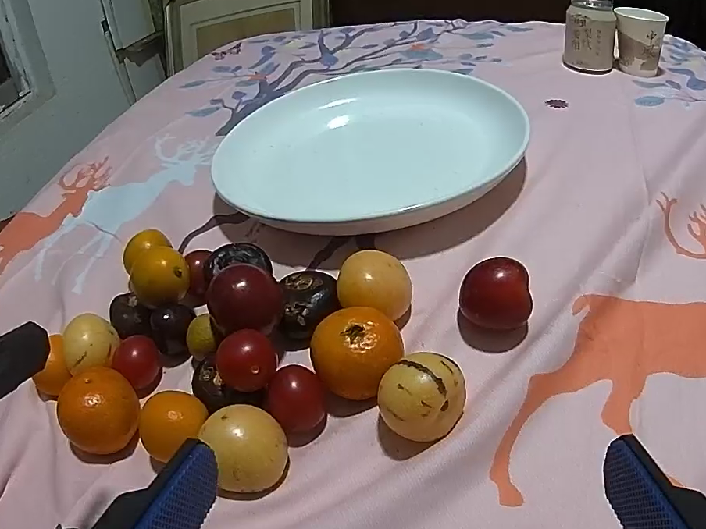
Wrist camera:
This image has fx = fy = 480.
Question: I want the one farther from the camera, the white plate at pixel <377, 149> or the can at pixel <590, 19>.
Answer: Between the white plate at pixel <377, 149> and the can at pixel <590, 19>, the one lying at greater depth is the can.

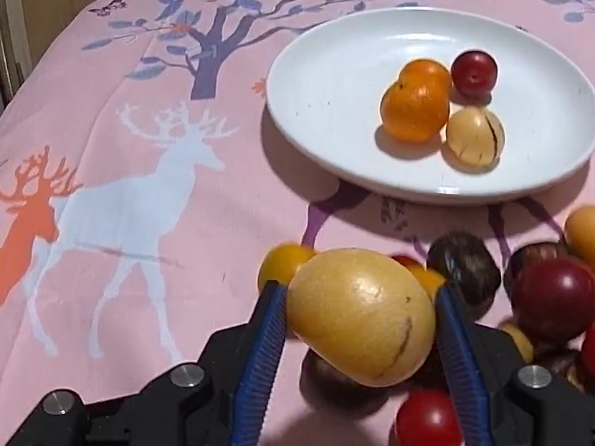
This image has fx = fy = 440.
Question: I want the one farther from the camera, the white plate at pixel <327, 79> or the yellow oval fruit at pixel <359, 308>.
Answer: Between the white plate at pixel <327, 79> and the yellow oval fruit at pixel <359, 308>, the one lying at greater depth is the white plate.

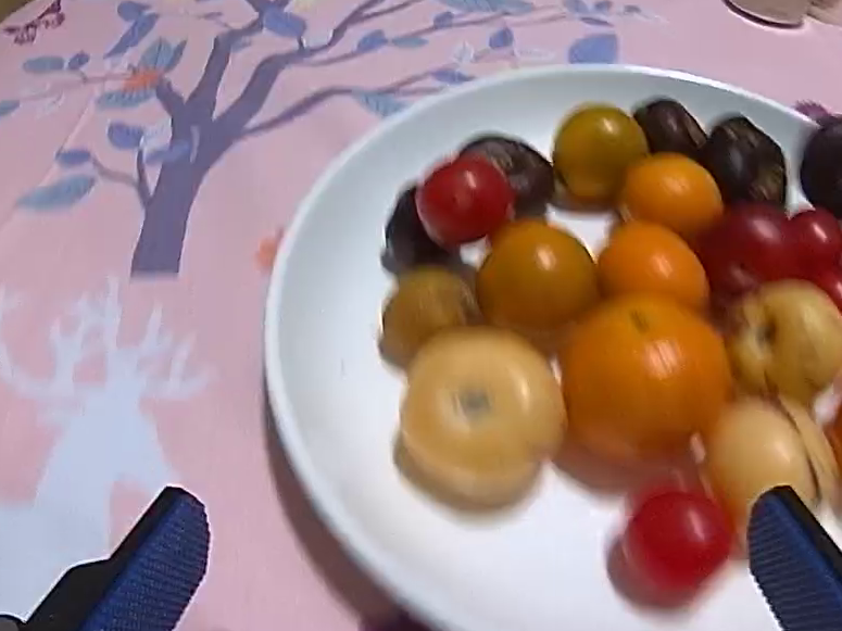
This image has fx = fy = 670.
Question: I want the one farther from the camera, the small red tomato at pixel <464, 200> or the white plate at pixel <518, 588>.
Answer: Between the small red tomato at pixel <464, 200> and the white plate at pixel <518, 588>, the one lying at greater depth is the small red tomato.

